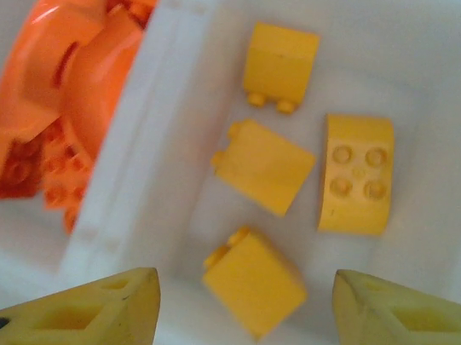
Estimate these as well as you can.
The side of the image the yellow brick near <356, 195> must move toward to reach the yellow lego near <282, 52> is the left.
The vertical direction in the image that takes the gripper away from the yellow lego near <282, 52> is down.
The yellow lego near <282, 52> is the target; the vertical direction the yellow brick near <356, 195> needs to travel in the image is up.
